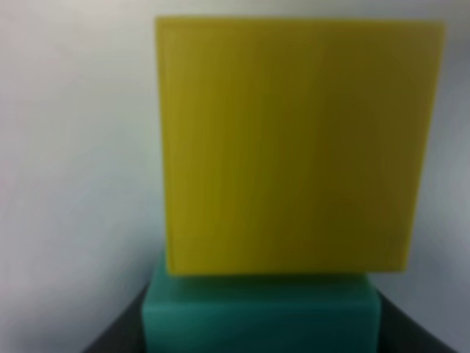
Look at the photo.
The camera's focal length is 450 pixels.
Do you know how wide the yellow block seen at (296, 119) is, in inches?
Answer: Just about 1.7 in.
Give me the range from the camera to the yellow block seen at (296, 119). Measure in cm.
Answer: Depth: 6.9 cm.
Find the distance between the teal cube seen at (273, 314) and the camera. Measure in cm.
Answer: Maybe 8.2 cm.
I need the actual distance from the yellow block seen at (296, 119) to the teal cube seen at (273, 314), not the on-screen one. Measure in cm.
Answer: I get 3.6 cm.
